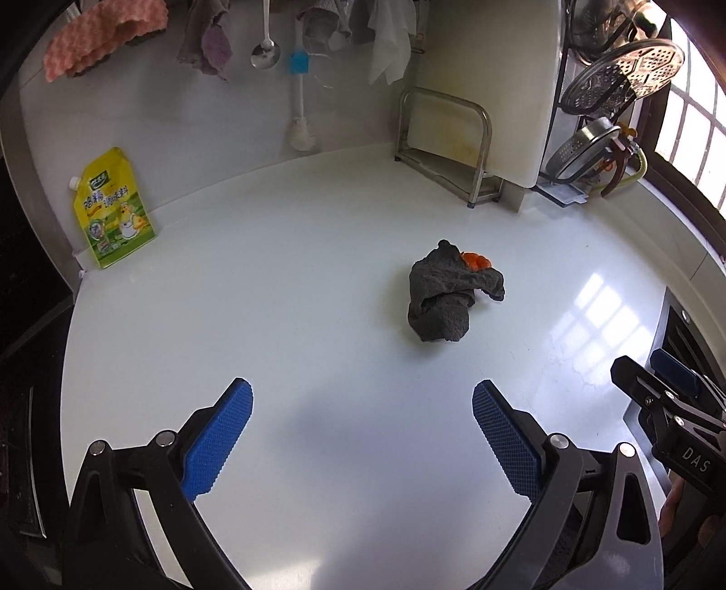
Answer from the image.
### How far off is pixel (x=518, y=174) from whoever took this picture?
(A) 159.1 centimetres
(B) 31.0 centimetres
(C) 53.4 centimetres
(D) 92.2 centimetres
B

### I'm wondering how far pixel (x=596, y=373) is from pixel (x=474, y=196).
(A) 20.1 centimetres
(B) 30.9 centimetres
B

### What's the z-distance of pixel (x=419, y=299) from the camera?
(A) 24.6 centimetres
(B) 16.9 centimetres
A

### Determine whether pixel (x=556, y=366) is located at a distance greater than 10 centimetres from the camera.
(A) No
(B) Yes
B

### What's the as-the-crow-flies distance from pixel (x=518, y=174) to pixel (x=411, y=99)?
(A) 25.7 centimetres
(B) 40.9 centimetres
A

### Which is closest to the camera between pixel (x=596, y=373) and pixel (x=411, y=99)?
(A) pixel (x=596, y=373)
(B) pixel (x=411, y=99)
A

